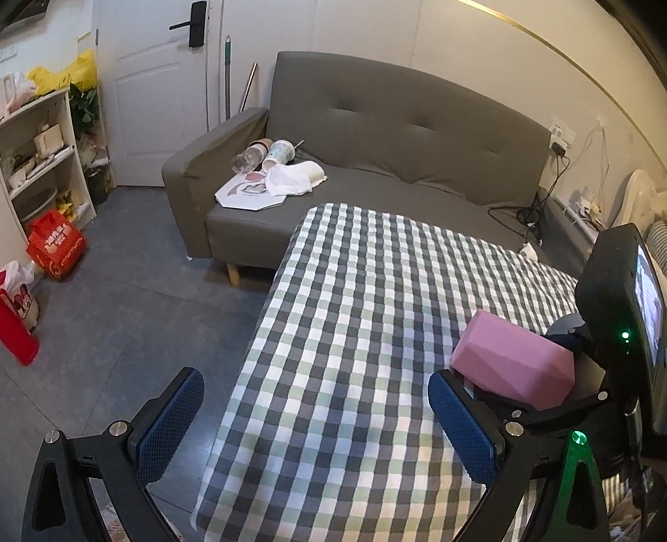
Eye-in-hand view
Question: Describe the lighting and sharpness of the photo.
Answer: The room is lit evenly enough to see clearly, and most of the photo is reasonably sharp.

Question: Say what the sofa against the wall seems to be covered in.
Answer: The sofa seems to be covered in smooth leather or imitation leather.

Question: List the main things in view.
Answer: In view are a grey sofa with cups and other items on it, a checkered cloth, a pink block, a white shelf, a white door, a red bag on the floor, and black gripper parts with blue pads.

Question: How far apart are the spot @ (370, 322) and the spot @ (248, 195) in real space, point to point?
Answer: roughly 646mm

